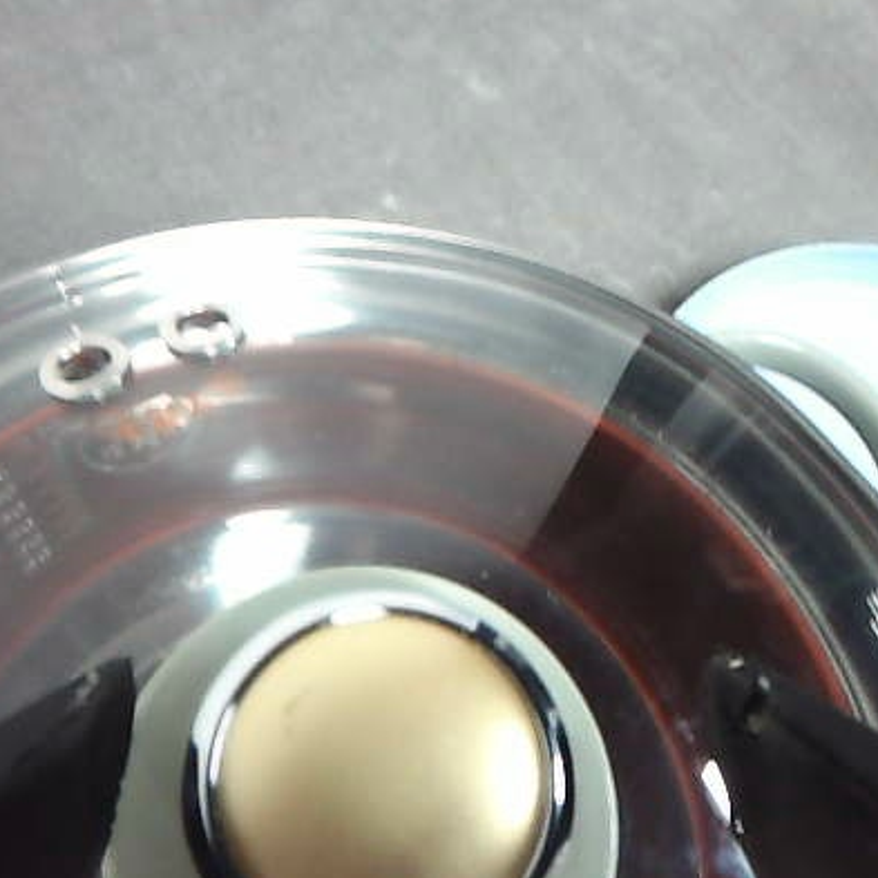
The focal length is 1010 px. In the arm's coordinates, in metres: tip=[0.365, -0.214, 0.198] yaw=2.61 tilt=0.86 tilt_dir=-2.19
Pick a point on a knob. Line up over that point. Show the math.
Knob: at (387, 783)
Going straight down, the gripper lands at: (420, 687)
Offset right in the picture: about -0.004 m
Offset up in the picture: about -0.014 m
Picture right, in the arm's axes = (cos(yaw), sin(yaw)) = (cos(2.61), sin(2.61)) = (-0.862, 0.507)
Picture up, in the arm's axes = (-sin(yaw), cos(yaw)) = (-0.507, -0.862)
Move = offset right * picture right + offset up * picture up = -0.004 * (-0.862, 0.507) + (-0.014) * (-0.507, -0.862) = (0.011, 0.010) m
Target = tip + move = (0.365, -0.214) + (0.011, 0.010) = (0.376, -0.204) m
Length of the move = sqrt(0.011^2 + 0.010^2) = 0.015 m
Already lined up (within 0.02 m)? 0.015 < 0.02, so yes
